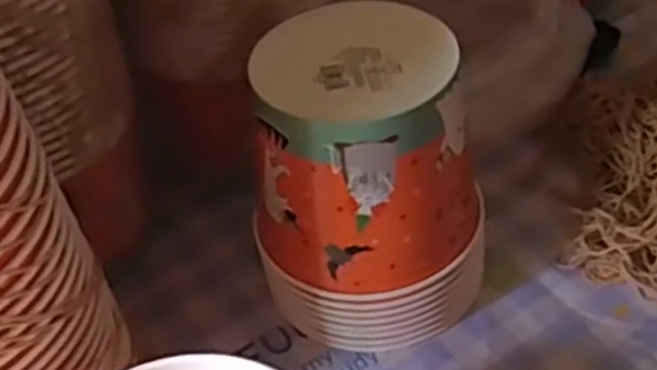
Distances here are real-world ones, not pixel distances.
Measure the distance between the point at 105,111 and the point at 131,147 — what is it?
0.099 meters

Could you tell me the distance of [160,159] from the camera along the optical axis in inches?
26.37

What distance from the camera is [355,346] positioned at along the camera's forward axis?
0.594 meters

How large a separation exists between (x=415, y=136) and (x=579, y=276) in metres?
0.211

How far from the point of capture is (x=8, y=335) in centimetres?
41.5

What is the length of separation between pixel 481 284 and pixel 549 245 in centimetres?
7.0

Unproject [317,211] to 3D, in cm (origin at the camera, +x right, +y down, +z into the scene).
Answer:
(-0.7, 1.7, 52.2)

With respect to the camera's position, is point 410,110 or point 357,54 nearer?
point 410,110

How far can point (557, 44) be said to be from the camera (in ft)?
2.208

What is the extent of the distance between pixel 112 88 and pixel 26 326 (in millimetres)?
182

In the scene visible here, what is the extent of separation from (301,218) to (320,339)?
4.62 inches

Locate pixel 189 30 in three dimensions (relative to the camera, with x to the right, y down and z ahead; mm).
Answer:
(-99, -110, 596)

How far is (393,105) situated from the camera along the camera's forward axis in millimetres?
493

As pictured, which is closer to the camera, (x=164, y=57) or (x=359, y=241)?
(x=359, y=241)

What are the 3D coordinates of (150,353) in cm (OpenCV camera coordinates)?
(-13.0, 12.3, 61.1)

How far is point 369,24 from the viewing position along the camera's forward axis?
556 mm

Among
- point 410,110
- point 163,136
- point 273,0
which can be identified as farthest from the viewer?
point 163,136

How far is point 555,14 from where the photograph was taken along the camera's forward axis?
676mm

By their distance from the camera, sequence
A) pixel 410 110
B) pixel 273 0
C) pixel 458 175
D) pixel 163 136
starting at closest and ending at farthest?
pixel 410 110 → pixel 458 175 → pixel 273 0 → pixel 163 136

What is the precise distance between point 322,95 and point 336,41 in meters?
0.056

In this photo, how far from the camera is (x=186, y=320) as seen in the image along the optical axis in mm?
633

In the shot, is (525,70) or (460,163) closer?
(460,163)

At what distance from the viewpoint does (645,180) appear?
2.130ft
